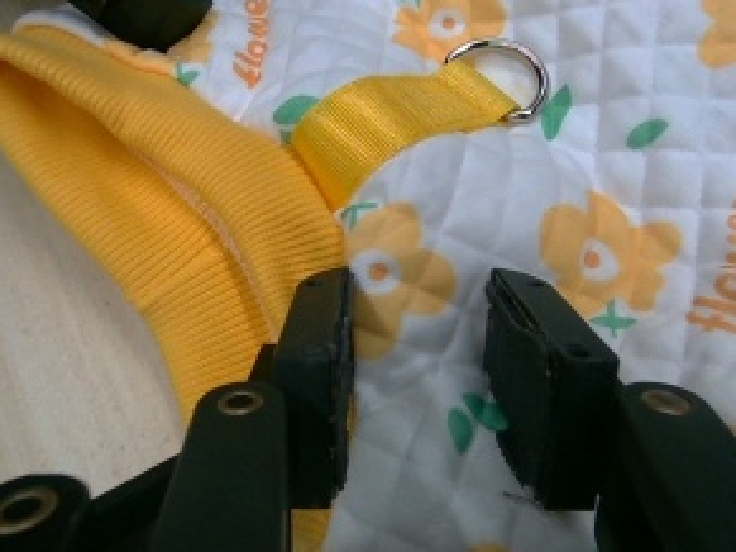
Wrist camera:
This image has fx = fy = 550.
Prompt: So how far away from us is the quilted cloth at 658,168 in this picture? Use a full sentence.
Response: The quilted cloth at 658,168 lies at roughly 0.116 metres from the camera.

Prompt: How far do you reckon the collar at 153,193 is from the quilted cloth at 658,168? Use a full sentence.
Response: The 3D distance between the collar at 153,193 and the quilted cloth at 658,168 comes to 0.103 metres.

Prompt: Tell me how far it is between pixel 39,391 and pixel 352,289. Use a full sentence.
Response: Between pixel 39,391 and pixel 352,289, the distance is 0.082 metres.

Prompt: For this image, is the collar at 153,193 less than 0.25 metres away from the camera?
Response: Yes.

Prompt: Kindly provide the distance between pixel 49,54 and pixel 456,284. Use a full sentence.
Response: The 3D distance between pixel 49,54 and pixel 456,284 comes to 0.086 metres.

